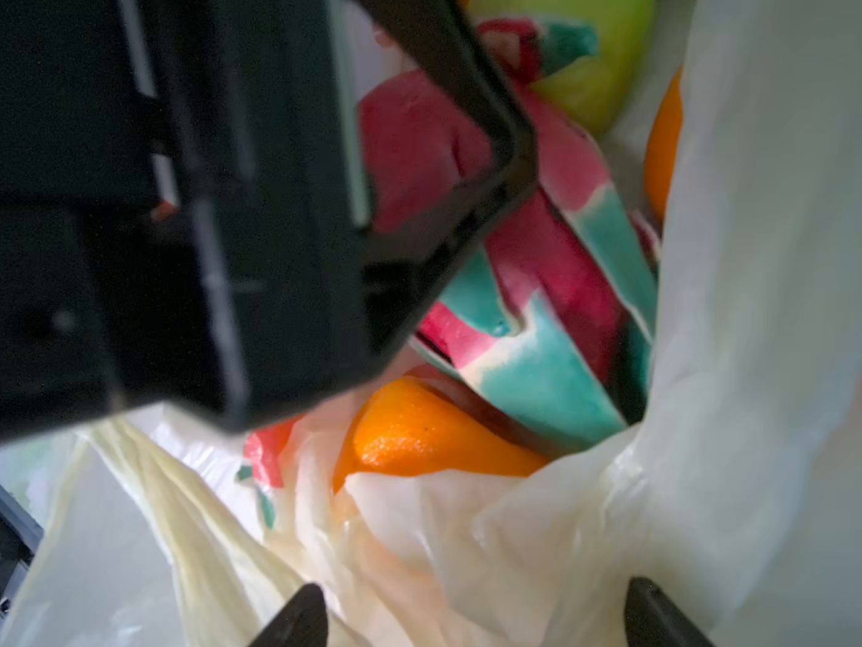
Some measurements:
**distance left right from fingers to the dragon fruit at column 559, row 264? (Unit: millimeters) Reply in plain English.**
Just about 23mm to the right.

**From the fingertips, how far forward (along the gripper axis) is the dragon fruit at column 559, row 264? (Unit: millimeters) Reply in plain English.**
The dragon fruit at column 559, row 264: 38mm.

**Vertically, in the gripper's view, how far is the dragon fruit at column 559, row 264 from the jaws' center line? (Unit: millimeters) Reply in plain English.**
That's 62mm up, gripper frame.

